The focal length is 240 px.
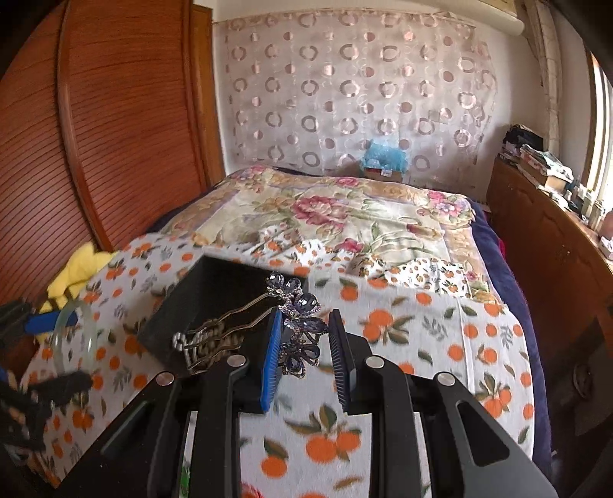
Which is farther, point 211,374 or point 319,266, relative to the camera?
point 319,266

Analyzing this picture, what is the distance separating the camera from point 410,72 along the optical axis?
122.1 centimetres

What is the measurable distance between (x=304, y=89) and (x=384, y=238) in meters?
1.49

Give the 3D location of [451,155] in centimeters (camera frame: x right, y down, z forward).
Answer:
(117.0, -82.6, 148.6)

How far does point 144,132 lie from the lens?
73.9cm

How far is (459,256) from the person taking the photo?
2.480ft

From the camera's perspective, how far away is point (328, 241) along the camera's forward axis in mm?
838

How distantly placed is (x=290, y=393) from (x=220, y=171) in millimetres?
2307

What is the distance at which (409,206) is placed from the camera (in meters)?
1.05

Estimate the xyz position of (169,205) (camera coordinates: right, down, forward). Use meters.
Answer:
(-0.677, -0.265, 1.014)

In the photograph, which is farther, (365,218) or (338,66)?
(338,66)

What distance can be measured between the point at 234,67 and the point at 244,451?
7.742 ft

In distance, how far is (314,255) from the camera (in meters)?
0.75

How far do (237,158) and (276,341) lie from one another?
232.8 centimetres

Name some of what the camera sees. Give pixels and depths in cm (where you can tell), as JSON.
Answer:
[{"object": "black box", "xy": [169, 326], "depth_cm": 20.7}, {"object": "wooden panel wall", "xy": [96, 153]}, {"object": "bangle", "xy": [71, 333]}]

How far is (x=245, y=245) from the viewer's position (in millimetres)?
809

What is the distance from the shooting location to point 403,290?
0.889ft

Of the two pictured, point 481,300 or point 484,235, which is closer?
point 481,300
